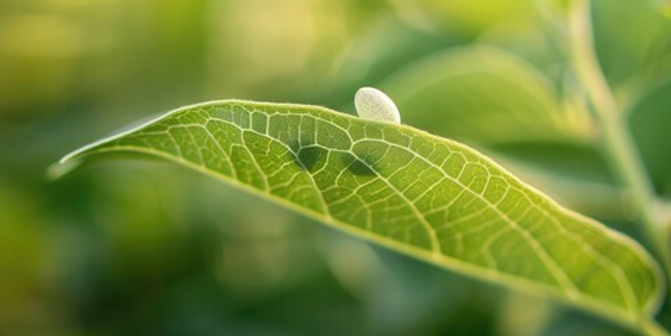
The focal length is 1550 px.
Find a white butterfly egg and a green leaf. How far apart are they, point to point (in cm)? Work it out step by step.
White butterfly egg: pixel (376, 105), depth ≈ 5.7 cm
Green leaf: pixel (406, 198), depth ≈ 6.3 cm
Gap across the image ≈ 0.4 cm
Depth gap = 6.3 - 5.7 = 0.6 cm
Straight-line distance = sqrt(gap across the image^2 + depth gap^2) = sqrt(0.4^2 + 0.6^2) = 0.7 cm
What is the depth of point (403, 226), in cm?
6.6
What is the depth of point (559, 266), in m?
0.069
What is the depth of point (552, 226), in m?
0.066
